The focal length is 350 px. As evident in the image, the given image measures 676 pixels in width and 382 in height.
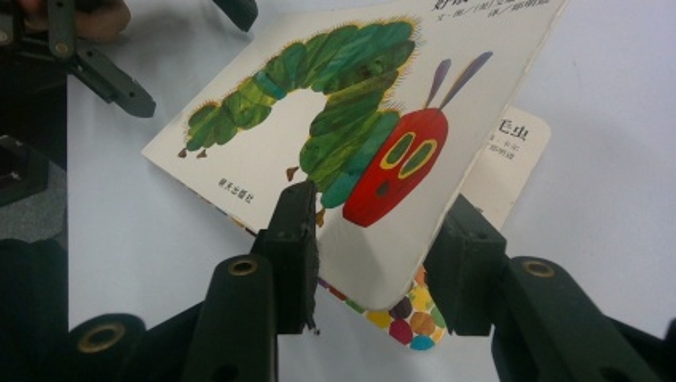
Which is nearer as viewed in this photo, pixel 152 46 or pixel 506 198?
pixel 506 198

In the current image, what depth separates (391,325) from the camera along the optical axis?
142 millimetres

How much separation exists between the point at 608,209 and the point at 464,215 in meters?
0.117

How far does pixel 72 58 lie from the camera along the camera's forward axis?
176 millimetres

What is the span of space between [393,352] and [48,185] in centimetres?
138.9

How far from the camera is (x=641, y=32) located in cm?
20.3

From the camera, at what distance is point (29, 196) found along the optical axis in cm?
111.4

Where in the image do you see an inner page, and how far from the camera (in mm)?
(510, 156), 173 mm

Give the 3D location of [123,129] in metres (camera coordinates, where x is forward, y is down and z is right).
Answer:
(0.224, -0.040, -0.139)

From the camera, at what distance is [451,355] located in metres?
0.134

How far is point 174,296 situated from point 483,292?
0.467 feet

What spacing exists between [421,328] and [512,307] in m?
0.082

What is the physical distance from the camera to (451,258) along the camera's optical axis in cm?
7.6

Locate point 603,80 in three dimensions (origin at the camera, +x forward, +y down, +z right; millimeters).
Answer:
(189, -61, 147)

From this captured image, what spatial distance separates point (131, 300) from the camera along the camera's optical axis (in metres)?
0.164

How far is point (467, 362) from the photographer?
5.22 inches

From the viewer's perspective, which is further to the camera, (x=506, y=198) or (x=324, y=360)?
(x=506, y=198)

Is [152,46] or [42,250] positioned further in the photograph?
[42,250]
